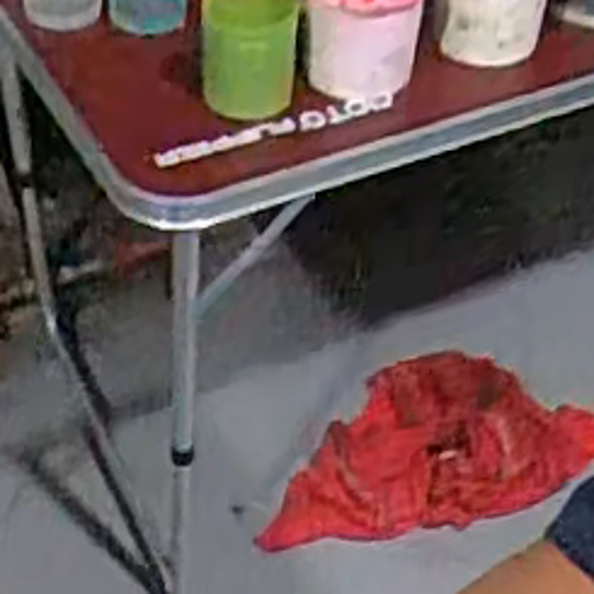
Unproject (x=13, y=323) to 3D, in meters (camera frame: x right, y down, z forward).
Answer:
(-0.406, 0.038, 2.007)

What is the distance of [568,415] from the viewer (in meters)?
1.936

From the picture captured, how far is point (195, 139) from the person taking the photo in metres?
1.334

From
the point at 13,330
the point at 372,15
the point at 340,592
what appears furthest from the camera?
the point at 13,330

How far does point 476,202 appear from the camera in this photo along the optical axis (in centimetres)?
188.3

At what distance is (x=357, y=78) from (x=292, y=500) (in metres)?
0.599

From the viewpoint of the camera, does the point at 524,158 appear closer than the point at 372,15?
No

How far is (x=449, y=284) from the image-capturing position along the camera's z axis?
1.986 m

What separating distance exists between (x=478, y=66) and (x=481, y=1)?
0.203ft

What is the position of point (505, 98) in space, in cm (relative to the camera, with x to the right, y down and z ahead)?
(20.6, -19.6, 141.7)

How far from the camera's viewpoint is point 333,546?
70.33 inches

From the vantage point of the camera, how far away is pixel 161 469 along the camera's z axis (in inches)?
70.78

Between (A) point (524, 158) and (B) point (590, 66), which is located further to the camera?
(A) point (524, 158)

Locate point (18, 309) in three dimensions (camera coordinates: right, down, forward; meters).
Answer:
(-0.398, 0.018, 2.001)

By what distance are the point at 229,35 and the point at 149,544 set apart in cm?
71.9

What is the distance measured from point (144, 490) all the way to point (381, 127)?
2.206 feet

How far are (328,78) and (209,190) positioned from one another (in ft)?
0.606

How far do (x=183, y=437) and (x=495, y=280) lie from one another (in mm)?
594

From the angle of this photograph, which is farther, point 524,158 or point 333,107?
point 524,158

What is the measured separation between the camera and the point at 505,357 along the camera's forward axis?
6.569 feet

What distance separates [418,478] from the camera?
1820 mm

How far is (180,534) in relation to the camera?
5.574 feet

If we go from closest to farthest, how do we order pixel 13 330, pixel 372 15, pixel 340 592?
1. pixel 372 15
2. pixel 340 592
3. pixel 13 330
